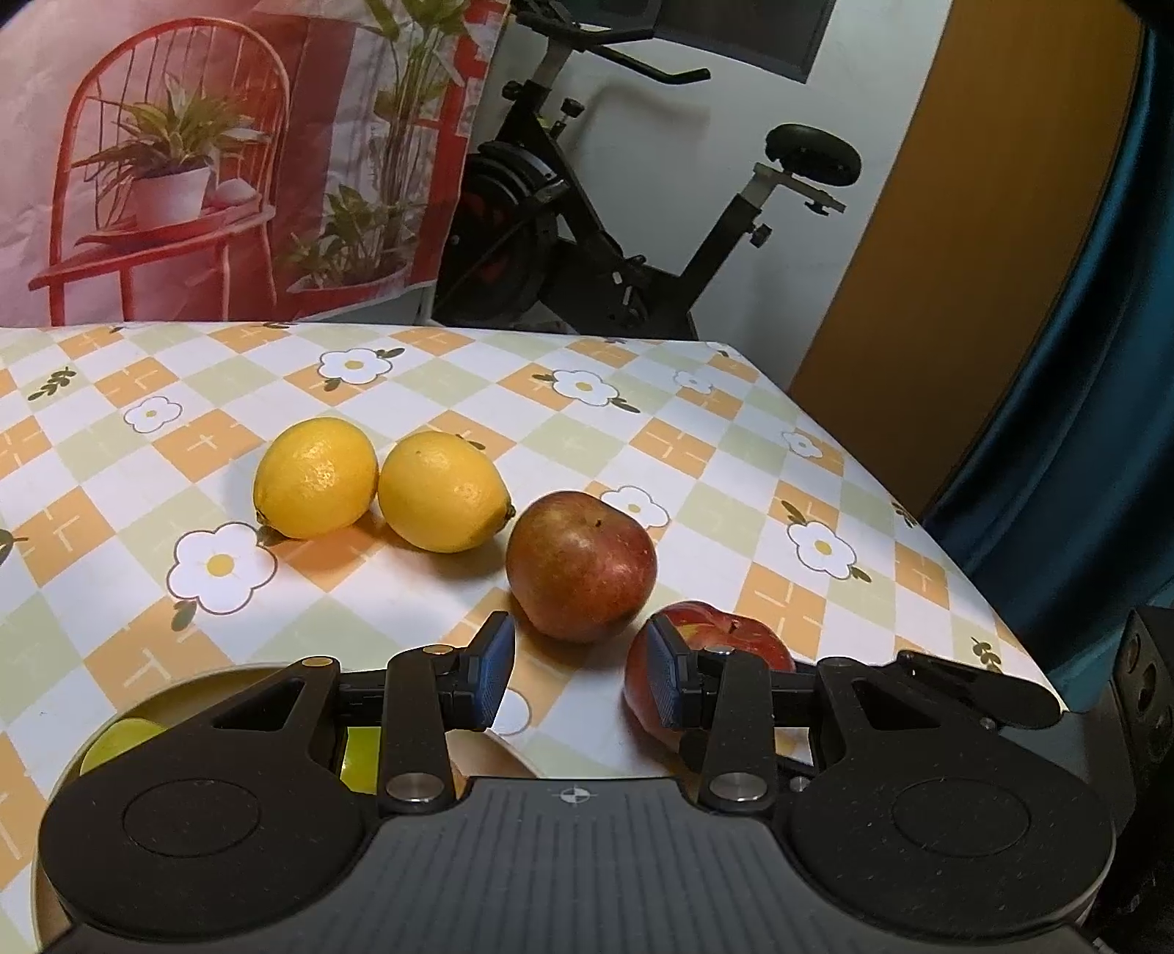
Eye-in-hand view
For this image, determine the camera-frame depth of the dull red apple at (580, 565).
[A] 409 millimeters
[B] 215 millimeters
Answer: [B] 215 millimeters
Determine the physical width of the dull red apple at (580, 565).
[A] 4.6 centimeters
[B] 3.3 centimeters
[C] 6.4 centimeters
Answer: [C] 6.4 centimeters
